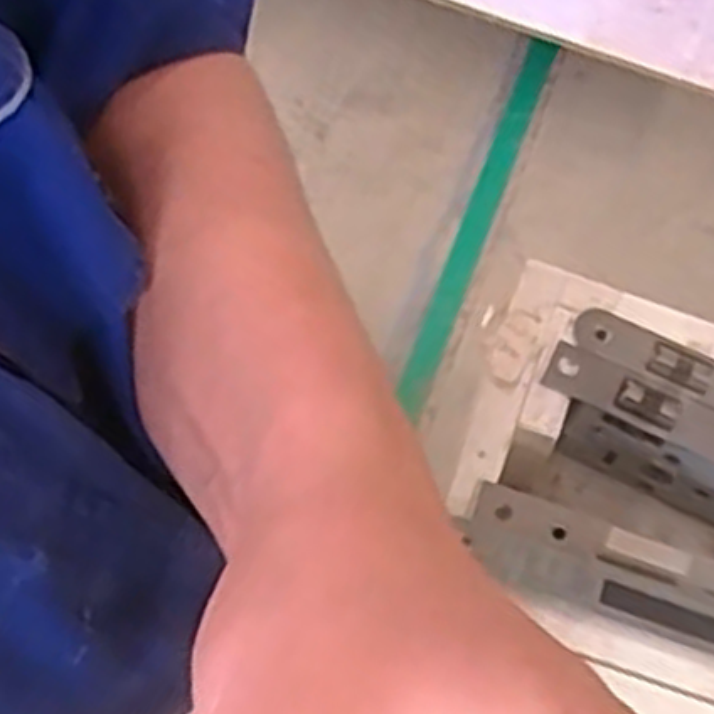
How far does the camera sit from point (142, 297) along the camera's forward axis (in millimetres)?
296

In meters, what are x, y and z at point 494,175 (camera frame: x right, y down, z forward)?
(0.228, -0.300, 1.959)

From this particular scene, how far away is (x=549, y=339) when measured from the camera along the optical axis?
510 mm

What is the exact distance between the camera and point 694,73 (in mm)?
1859

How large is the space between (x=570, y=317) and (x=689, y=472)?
8.8 centimetres

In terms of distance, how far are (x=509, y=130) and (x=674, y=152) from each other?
33.3 centimetres

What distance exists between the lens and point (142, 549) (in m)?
0.307

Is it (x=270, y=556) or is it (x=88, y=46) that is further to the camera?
(x=88, y=46)

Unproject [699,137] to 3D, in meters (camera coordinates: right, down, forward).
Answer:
(0.613, -0.393, 2.095)

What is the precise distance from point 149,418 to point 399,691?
0.445 feet

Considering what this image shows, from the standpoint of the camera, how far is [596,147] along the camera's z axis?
6.816ft

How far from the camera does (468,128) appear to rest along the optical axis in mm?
1981

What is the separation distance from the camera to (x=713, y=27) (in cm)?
190.8

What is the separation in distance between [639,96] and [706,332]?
1.655 metres

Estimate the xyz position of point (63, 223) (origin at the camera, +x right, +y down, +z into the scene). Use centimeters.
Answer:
(-6.7, -3.1, 27.5)

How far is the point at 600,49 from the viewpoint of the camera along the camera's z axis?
6.186ft

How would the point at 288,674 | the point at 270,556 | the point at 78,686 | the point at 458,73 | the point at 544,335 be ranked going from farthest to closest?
the point at 458,73
the point at 544,335
the point at 78,686
the point at 270,556
the point at 288,674

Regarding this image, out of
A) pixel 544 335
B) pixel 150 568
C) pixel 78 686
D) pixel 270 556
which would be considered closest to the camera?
pixel 270 556

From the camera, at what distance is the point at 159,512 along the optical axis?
0.314 meters

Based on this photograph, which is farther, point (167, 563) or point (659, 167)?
point (659, 167)

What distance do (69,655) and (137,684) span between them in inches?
1.64

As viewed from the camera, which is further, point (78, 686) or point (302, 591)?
point (78, 686)

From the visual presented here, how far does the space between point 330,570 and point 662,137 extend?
2014mm
